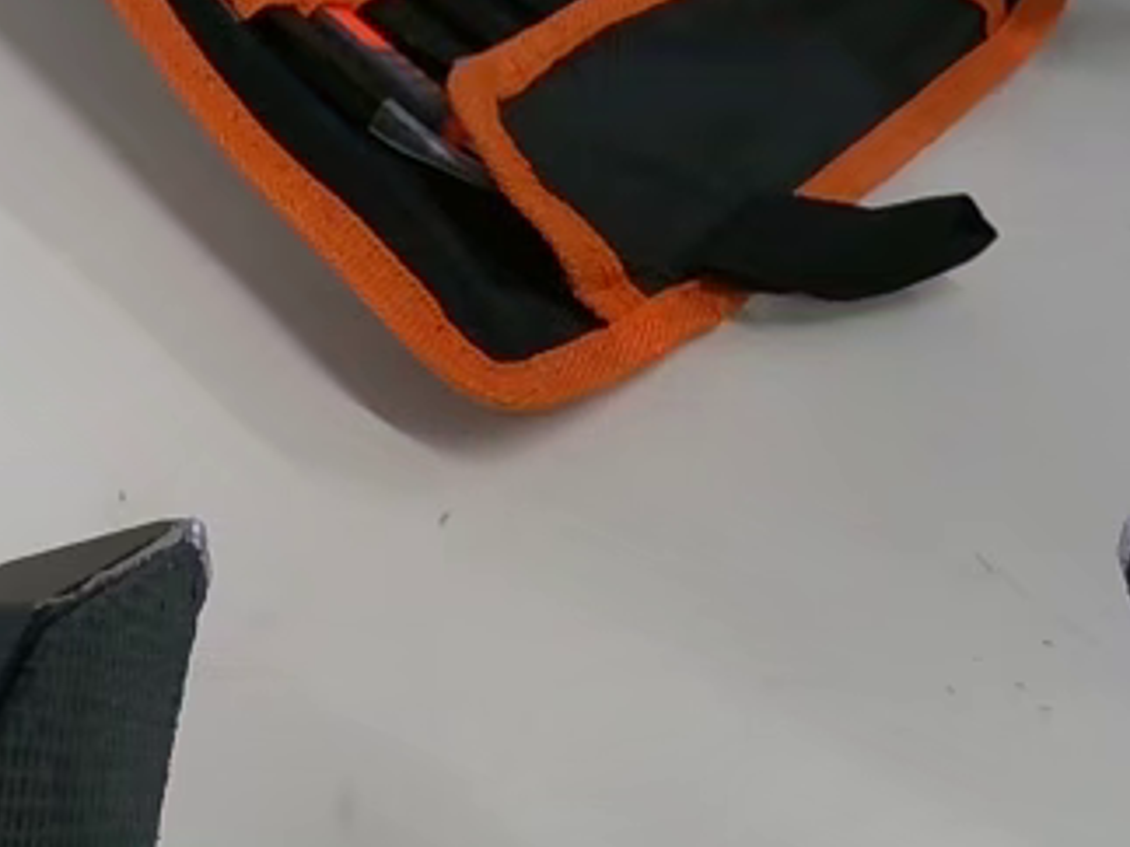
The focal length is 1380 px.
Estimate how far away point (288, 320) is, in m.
0.199
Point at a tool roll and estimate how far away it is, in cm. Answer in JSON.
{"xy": [558, 29], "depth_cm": 23.9}
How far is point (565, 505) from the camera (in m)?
0.189
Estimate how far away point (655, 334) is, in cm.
20.5
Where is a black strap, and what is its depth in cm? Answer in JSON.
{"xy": [799, 246], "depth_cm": 21.7}
